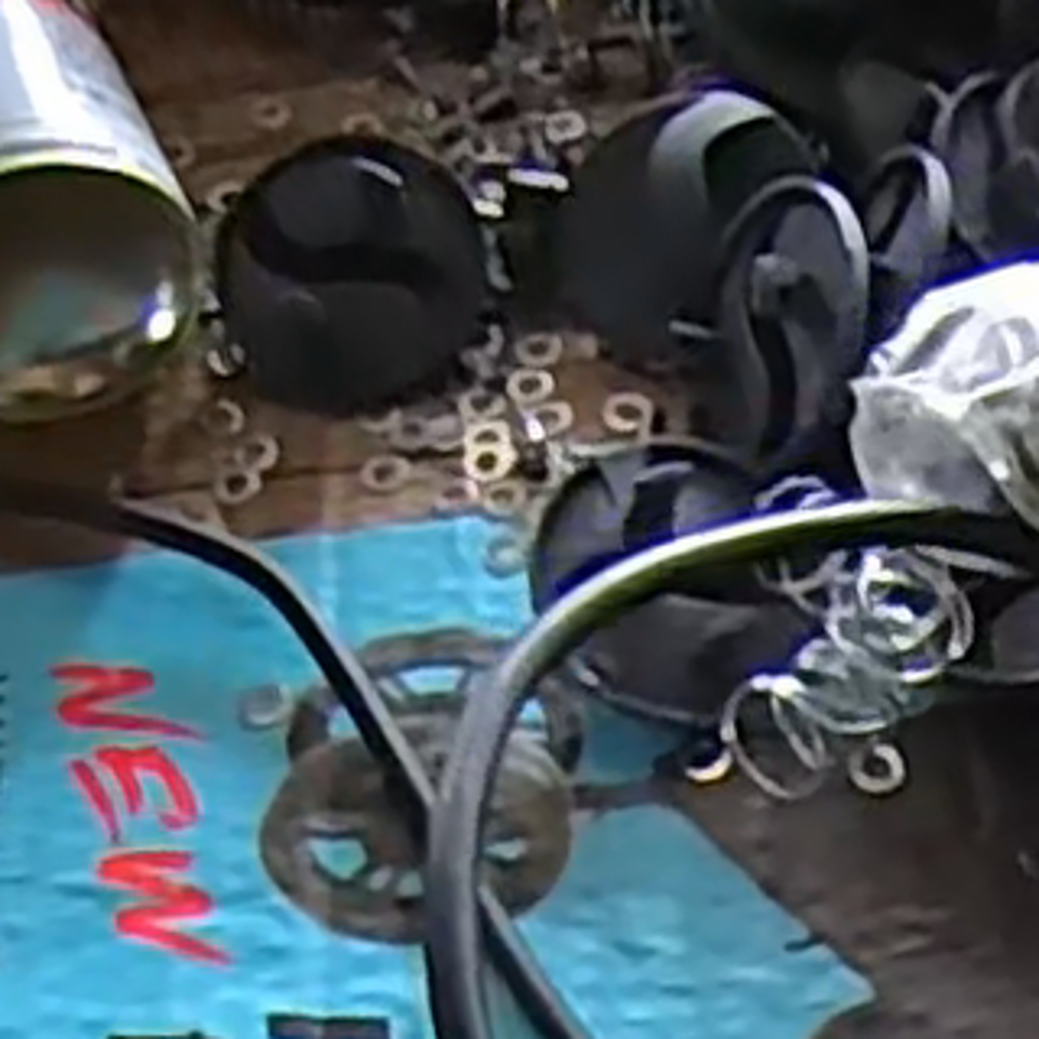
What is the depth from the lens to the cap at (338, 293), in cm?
44.7
